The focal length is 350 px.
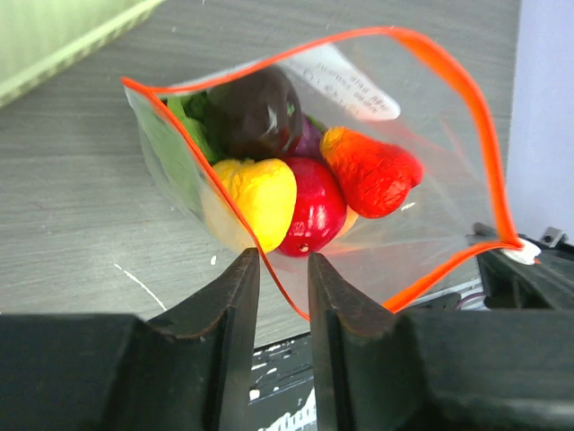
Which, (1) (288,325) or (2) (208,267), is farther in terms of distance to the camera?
(1) (288,325)

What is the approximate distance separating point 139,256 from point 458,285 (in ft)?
1.795

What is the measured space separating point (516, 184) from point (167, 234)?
0.677m

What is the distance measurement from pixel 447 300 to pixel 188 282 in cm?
45.6

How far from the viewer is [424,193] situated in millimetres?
550

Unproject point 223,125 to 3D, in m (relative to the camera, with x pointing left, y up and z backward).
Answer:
(0.041, 0.060, -0.229)

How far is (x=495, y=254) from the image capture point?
0.217 m

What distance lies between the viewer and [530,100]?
66.1cm

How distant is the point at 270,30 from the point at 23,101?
0.242 metres

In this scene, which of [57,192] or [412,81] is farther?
[412,81]

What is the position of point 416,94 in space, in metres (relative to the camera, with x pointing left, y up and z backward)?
(-0.188, 0.179, -0.511)

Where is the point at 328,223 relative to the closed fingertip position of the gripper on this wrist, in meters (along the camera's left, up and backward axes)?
(-0.033, 0.013, -0.116)

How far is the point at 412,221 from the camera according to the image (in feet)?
1.780

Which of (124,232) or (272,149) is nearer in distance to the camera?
(272,149)

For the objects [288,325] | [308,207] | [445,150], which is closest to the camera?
[308,207]

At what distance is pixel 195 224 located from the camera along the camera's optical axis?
0.362m

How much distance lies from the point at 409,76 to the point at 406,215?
0.201 m

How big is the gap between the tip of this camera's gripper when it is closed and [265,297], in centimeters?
28.0

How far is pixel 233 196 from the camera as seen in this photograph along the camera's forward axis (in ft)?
0.696

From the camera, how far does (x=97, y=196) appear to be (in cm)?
31.1

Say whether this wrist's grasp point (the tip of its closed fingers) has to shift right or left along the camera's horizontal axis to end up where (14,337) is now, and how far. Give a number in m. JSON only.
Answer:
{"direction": "left", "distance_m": 0.024}

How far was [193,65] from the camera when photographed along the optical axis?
340mm

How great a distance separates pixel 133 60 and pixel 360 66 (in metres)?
0.274

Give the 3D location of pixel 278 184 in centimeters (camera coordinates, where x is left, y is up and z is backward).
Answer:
(0.5, 1.9, -20.9)

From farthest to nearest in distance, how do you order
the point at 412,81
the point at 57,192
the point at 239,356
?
the point at 412,81
the point at 57,192
the point at 239,356

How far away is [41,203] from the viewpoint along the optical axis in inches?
11.42

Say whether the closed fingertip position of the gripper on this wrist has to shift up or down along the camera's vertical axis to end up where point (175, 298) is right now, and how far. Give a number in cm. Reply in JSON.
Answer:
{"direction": "down", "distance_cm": 6.6}
